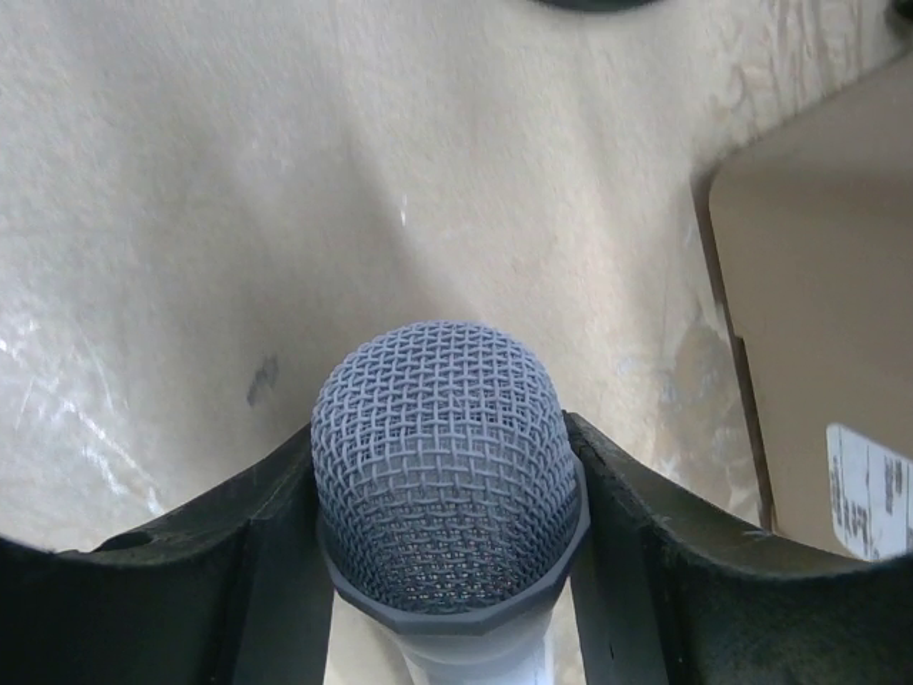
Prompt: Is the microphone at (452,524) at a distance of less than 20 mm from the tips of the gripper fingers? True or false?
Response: False

